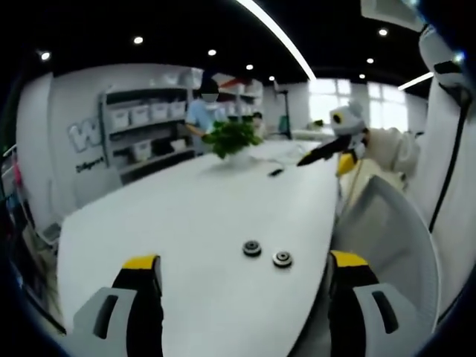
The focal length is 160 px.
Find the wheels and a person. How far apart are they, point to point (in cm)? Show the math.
Wheels: pixel (252, 249), depth: about 33.5 cm
Person: pixel (202, 111), depth: about 160.6 cm
Difference in the image plane: about 105.3 cm
Depth difference = 160.6 - 33.5 = 127.1 cm
Distance = sqrt(difference in the image plane^2 + depth difference^2) = sqrt(105.3^2 + 127.1^2) = 165.1 cm
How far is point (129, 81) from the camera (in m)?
1.87
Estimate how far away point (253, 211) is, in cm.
51.8
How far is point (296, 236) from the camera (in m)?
0.38
